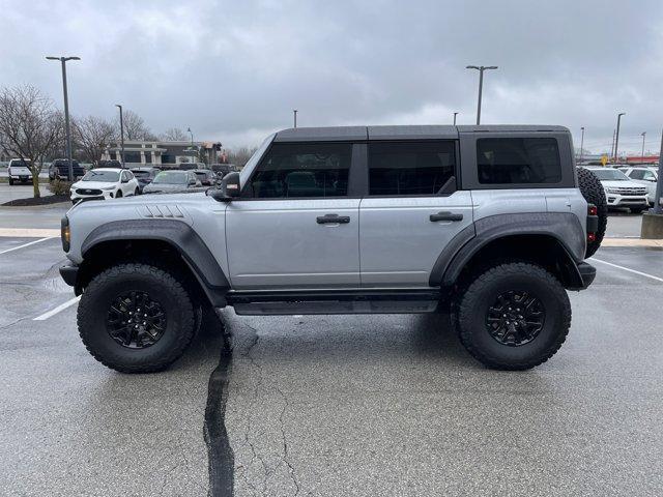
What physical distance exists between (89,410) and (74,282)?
3.84 ft

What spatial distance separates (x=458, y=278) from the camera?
14.8ft

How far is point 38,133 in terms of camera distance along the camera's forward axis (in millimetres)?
21859

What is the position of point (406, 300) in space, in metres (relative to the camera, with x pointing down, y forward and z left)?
(0.44, 4.47, -0.64)

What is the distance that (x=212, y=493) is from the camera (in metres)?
2.81

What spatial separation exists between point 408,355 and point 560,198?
6.23 ft

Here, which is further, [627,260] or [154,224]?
[627,260]

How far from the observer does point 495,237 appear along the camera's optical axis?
13.7ft

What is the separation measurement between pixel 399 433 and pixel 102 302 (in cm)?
258

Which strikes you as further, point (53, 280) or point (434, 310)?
point (53, 280)

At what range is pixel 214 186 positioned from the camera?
17.0ft

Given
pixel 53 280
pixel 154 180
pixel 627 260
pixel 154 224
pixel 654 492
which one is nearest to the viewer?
pixel 654 492

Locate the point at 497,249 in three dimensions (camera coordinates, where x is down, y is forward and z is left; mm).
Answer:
(4, 4539, -1433)

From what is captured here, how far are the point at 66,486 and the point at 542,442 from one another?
281cm

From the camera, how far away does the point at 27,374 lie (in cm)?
437

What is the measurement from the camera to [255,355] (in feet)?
15.9

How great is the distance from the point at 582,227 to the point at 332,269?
2082 millimetres

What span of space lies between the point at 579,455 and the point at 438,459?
86 centimetres

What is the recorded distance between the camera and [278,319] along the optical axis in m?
6.00

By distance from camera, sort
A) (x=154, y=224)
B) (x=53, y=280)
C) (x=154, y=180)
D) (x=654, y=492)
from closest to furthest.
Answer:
(x=654, y=492)
(x=154, y=224)
(x=53, y=280)
(x=154, y=180)

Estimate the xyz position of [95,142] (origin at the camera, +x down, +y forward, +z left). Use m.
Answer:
(-10.22, 50.69, 22.69)

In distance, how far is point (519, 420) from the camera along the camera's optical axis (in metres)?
3.59

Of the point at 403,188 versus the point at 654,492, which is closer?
the point at 654,492
